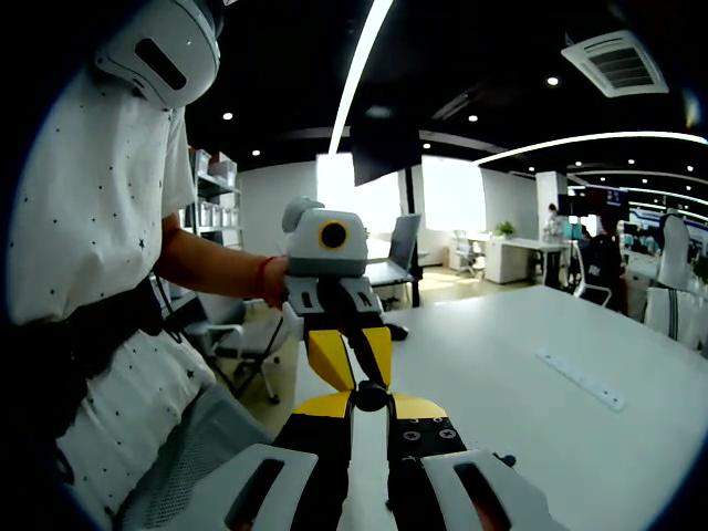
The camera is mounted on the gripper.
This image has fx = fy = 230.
Question: Find how much deeper the surface at [524, 207] is than the surface at [457, 282] in this image. (Unit: feet) Return JSON.
Answer: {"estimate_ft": 3.4}

Question: Find how much deeper the surface at [251, 177] is than the surface at [217, 254] in this image. (Unit: feet) Return JSON.
Answer: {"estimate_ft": 11.8}

Question: Find how much deeper the surface at [247, 166] is than the surface at [416, 259] in this image. (Unit: feet) Return JSON.
Answer: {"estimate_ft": 9.3}

Question: Tell me how far into the scene the surface at [543, 176] sits, measured from the camera. (Unit: feet) Return JSON.
Answer: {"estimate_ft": 14.2}

Question: Measure how far the surface at [416, 259] and the surface at [543, 176] are from each other. (Unit: feet) Return JSON.
Answer: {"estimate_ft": 20.0}

Question: Quick check: how far is the surface at [457, 282] from the surface at [524, 207] in feet? Return JSON.
Answer: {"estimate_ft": 11.5}

